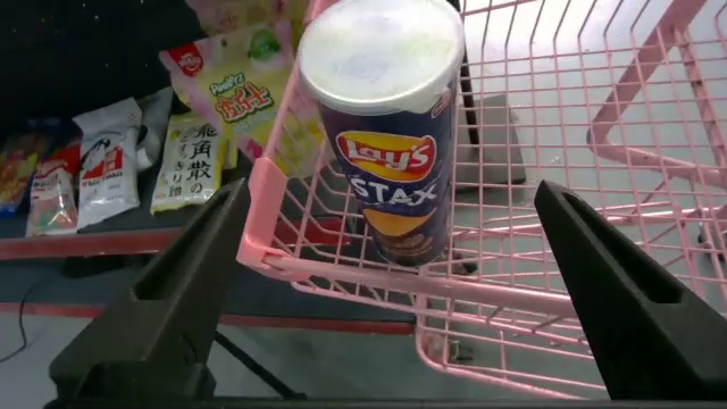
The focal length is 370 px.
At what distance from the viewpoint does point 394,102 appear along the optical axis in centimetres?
13.8

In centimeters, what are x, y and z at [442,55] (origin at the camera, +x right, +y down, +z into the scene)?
(3.0, -5.6, 13.8)

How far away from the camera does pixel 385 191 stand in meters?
0.202

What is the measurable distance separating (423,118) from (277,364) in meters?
0.927

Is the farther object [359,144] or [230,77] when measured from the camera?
[230,77]

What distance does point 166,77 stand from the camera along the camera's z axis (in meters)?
0.685

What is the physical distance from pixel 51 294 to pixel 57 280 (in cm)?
4.7

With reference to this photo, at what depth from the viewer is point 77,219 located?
0.642 m

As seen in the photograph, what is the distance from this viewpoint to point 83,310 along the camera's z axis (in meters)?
1.119

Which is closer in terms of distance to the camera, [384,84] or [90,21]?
[384,84]

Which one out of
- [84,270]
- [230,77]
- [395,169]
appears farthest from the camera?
[84,270]

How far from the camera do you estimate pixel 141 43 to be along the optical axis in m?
0.618

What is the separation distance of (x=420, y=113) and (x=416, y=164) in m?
0.036

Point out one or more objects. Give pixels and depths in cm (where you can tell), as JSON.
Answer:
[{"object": "white lid", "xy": [382, 55], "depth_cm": 14.6}, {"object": "pink wire cart", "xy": [273, 245]}]

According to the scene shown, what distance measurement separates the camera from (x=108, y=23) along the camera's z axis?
589mm

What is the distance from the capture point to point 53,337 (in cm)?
120.2

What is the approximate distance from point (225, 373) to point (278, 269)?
0.893m

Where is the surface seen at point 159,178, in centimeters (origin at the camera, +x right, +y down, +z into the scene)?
(-31.7, -4.1, 58.7)
